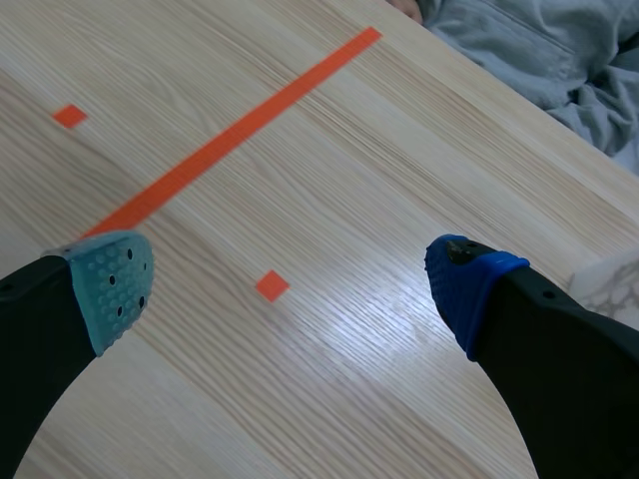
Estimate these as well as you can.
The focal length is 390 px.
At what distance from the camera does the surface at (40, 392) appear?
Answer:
3.2 inches
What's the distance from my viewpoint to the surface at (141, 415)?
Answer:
9.3 inches
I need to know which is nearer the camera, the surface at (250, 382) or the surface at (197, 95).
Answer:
the surface at (250, 382)
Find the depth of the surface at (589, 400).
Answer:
2.6 inches
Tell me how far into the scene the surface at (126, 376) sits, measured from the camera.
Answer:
9.6 inches
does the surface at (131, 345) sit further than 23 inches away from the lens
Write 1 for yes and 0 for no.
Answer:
0
